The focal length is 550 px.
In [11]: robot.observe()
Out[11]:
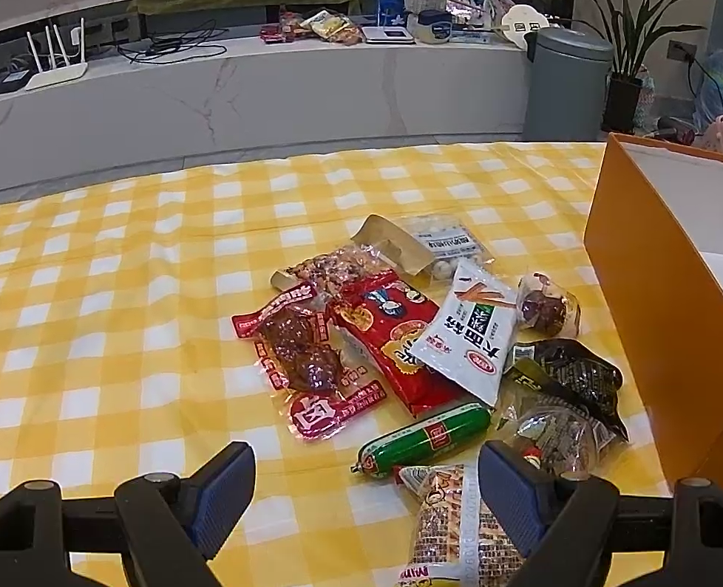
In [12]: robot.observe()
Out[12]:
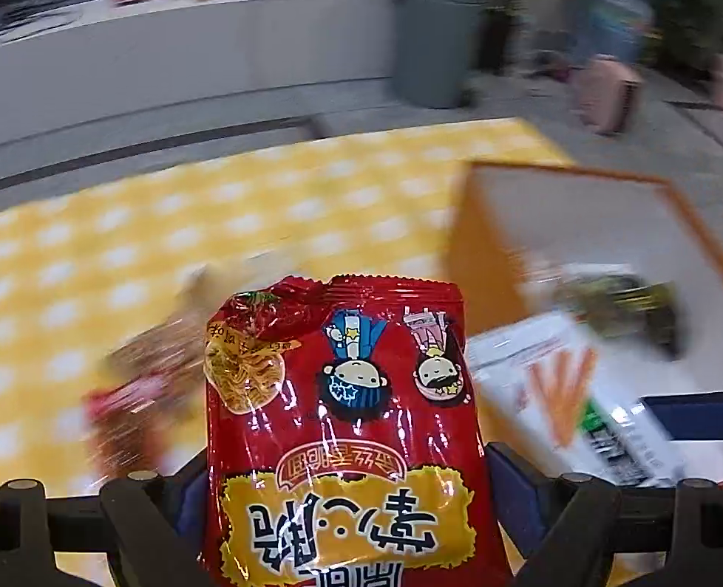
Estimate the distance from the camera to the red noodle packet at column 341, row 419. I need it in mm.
125

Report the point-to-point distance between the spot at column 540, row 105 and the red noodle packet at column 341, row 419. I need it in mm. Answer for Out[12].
1849

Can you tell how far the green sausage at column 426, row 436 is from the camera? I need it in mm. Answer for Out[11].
303

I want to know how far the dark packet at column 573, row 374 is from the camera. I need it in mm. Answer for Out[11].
333

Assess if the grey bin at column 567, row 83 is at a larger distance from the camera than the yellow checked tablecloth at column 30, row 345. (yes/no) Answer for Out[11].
yes

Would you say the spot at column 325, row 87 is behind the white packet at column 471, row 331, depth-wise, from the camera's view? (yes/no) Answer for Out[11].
yes

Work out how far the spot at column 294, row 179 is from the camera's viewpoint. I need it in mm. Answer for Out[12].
566

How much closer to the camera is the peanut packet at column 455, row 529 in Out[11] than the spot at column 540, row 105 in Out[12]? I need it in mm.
1496

